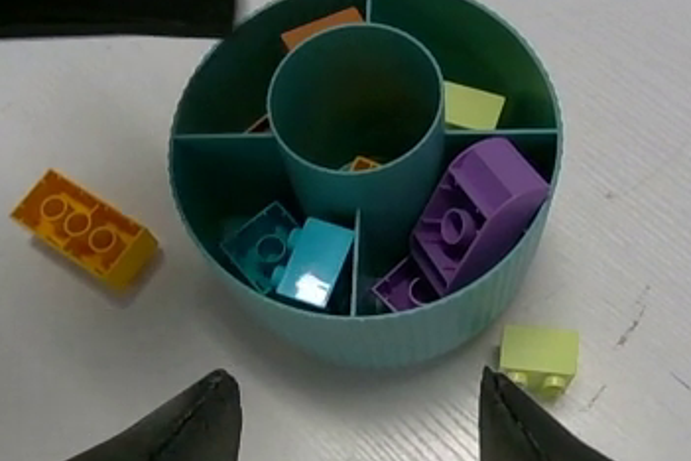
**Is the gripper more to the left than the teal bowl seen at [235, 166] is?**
no

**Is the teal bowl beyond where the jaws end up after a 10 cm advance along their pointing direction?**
yes

